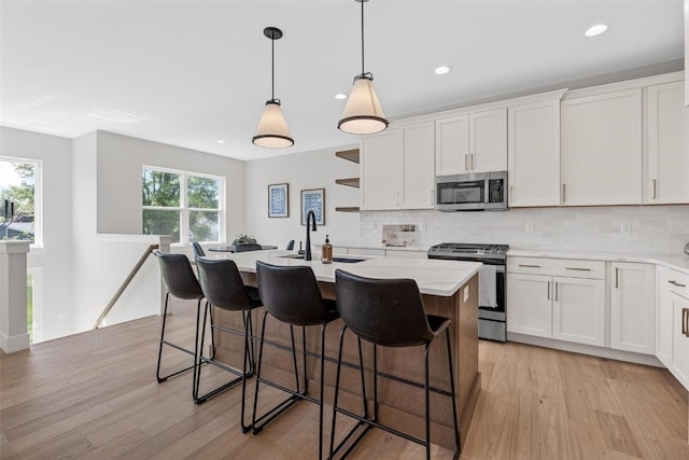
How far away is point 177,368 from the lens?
8.58 feet

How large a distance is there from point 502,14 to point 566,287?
2272 mm

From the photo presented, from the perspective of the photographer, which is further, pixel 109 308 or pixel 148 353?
pixel 109 308

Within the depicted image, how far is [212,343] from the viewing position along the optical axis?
8.93 feet

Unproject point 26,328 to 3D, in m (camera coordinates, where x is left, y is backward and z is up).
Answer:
(2.90, -3.01, -0.89)

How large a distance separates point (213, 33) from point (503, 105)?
9.06 feet

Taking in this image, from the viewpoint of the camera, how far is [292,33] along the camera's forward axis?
246 centimetres

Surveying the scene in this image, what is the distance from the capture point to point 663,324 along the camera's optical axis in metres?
2.48

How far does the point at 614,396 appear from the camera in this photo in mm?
2236

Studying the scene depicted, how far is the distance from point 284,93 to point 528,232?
301cm

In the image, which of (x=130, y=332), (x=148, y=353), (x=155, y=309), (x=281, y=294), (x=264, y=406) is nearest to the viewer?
(x=281, y=294)

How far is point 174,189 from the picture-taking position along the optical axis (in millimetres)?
5883

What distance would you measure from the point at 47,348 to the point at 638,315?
506 cm

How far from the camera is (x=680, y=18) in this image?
2260 millimetres

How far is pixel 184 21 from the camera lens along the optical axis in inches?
91.1

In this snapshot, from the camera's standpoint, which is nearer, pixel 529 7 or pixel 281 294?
pixel 281 294

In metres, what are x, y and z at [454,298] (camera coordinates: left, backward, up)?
(-0.57, -1.71, -0.36)

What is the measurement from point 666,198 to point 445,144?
1.96 metres

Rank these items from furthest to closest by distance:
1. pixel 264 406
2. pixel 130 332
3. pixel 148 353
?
pixel 130 332
pixel 148 353
pixel 264 406

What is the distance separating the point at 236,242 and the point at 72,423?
2.97m

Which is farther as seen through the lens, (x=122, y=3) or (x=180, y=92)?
(x=180, y=92)

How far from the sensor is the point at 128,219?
513 cm

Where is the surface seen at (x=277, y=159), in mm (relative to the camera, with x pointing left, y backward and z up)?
(1333, -6551, 1386)
